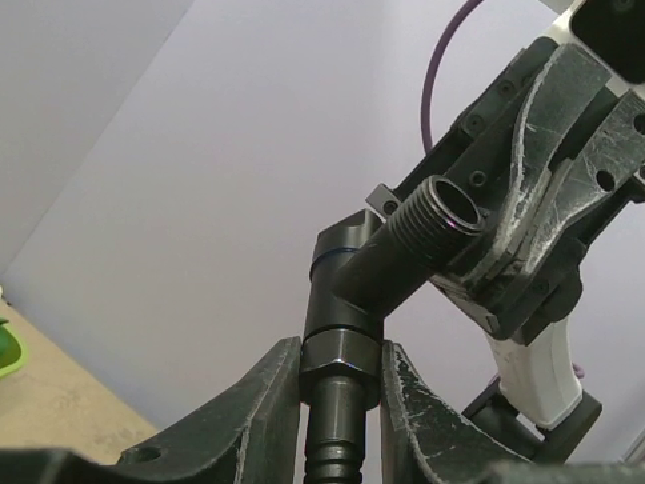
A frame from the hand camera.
Please report the distance between the lens and the spot at pixel [547, 406].
Answer: About 17.6 inches
Please report the distance between the lens and the spot at pixel [127, 218].
Answer: About 37.2 inches
Please report the distance between the lens and the spot at pixel [252, 135].
Answer: About 35.4 inches
Please report the distance between the lens and the spot at pixel [304, 154].
Answer: About 34.6 inches
Please report the distance between the lens and the spot at pixel [60, 266].
Answer: About 38.0 inches
